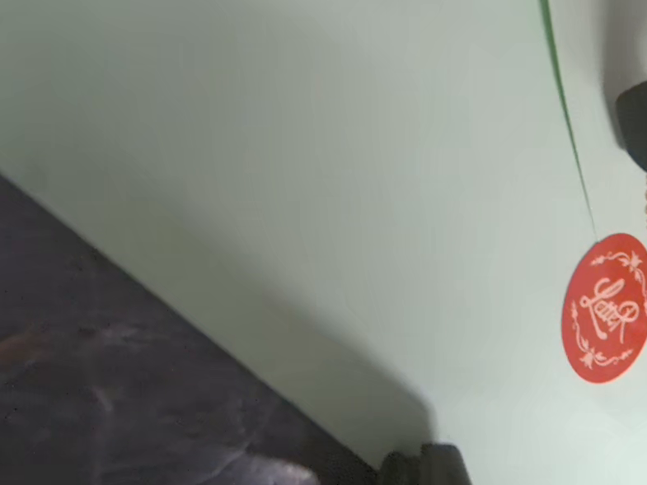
**Say the depth of the point at (270, 254). In centimeters, please.**
8.0

**At what distance from the camera does the point at (604, 249) appear? In centimeters, please.**
10.4

**Length of the straight line joining the point at (604, 249) and the point at (160, 165)? In centimeters, please.**
8.3

